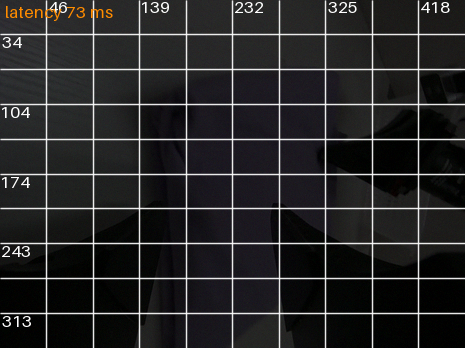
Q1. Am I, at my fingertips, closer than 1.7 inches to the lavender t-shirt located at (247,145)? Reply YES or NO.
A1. NO.

